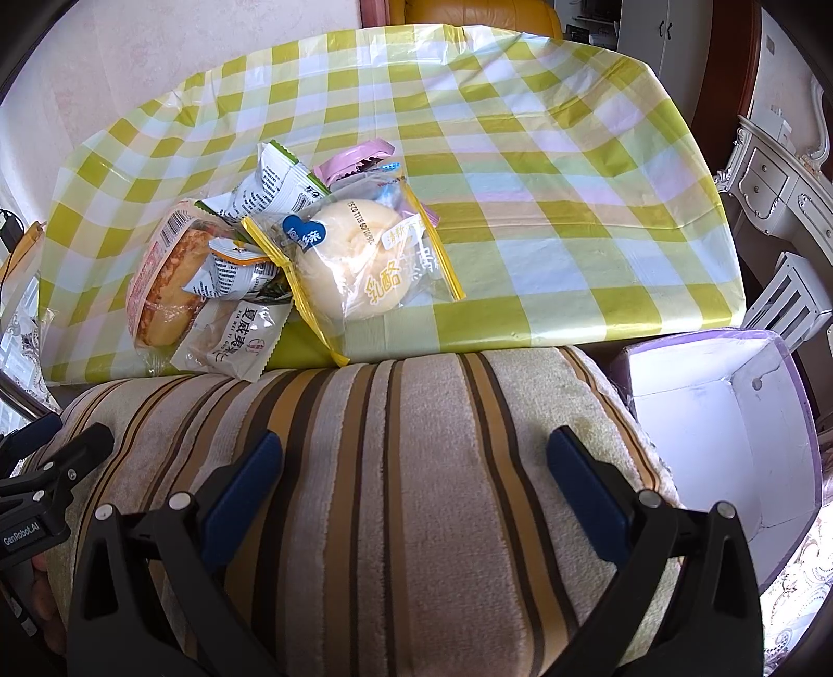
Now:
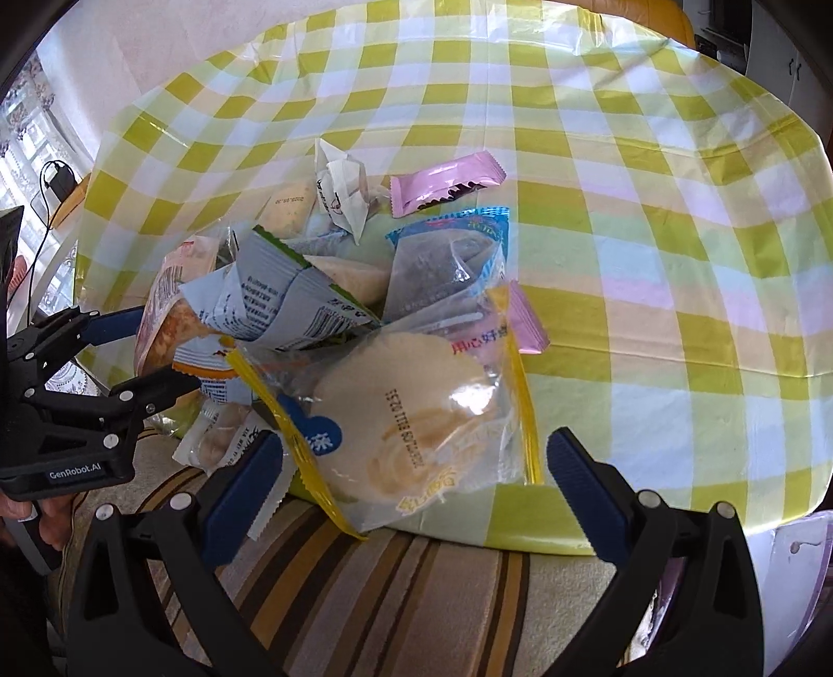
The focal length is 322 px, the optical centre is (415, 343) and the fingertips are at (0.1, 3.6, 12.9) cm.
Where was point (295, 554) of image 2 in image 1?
[289, 383]
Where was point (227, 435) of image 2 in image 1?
[220, 327]
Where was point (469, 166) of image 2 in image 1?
[368, 147]
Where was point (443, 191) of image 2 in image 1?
[352, 166]
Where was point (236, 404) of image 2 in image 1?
[229, 299]
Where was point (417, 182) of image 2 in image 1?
[333, 164]
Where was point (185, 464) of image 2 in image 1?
[180, 370]
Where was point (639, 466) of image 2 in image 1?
[534, 281]
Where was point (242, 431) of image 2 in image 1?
[236, 315]
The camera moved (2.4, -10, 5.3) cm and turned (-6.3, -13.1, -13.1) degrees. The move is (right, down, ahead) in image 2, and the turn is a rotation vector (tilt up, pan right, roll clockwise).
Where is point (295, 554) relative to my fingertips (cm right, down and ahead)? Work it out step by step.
Same point in image 1: (289, 383)
Lens distortion: too large to triangulate
Estimated depth ≈ 11.0 cm
Right of the camera ≈ -5.2 cm
Down from the camera ≈ 9.1 cm
Offset = (right, down, depth) − fingertips = (-5.2, 9.1, 11.0) − (0.1, 3.6, 12.9) = (-5.3, 5.5, -1.9) cm
Between the fingers? no
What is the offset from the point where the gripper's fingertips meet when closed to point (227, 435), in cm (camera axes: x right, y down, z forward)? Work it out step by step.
Same point in image 1: (220, 327)
Lens distortion: too large to triangulate
Estimated depth ≈ 14.1 cm
Right of the camera ≈ -9.7 cm
Down from the camera ≈ 4.8 cm
Offset = (right, down, depth) − fingertips = (-9.7, 4.8, 14.1) − (0.1, 3.6, 12.9) = (-9.8, 1.2, 1.2) cm
Between the fingers? no
